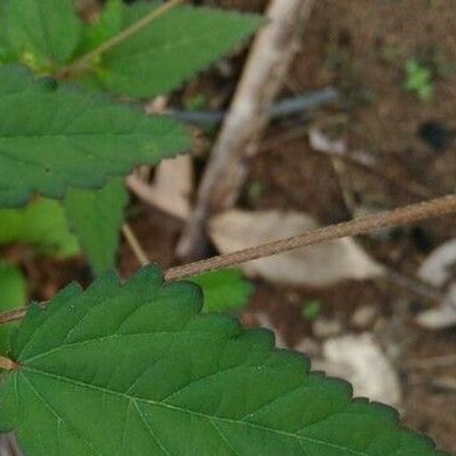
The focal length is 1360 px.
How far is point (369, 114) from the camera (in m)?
0.382
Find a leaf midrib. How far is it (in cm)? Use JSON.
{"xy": [234, 420], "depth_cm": 19.0}
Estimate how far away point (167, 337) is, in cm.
19.2
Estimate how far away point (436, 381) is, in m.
0.388
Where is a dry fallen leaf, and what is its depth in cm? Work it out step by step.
Position in the image: (293, 261)
Endpoints: (208, 224), (380, 274)
Span in the image = √((380 − 208)² + (274 − 224)²) = 179 px
Physical span ≈ 5.1 cm
Depth = focal length × physical span ÷ span in the image = 1360 × 5.1 ÷ 179 = 38.7 cm
